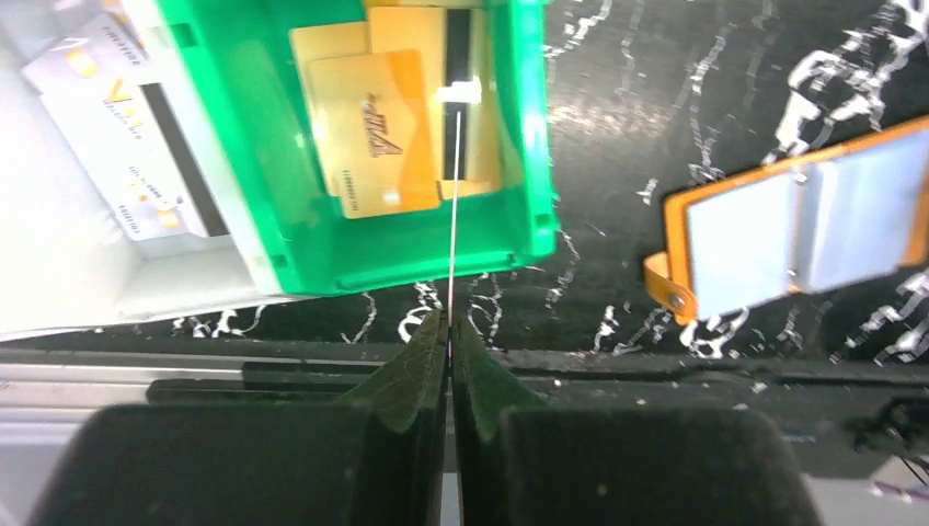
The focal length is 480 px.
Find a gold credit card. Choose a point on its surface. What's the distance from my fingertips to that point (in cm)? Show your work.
Where the fingertips would meet: pixel (448, 324), depth ≈ 14.9 cm
Gold credit card: pixel (366, 87), depth ≈ 23.2 cm
Ahead = object depth - fingertip depth = 23.2 - 14.9 = 8.3 cm
Right of the fingertips ≈ -4.1 cm
Down from the fingertips ≈ -10.6 cm
Straight-line distance = √(ahead² + right² + down²) = √(8.3² + (-4.1)² + (-10.6)²) = 14.1 cm
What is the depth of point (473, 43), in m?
0.224
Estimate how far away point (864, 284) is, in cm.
32.7
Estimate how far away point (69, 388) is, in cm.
35.2
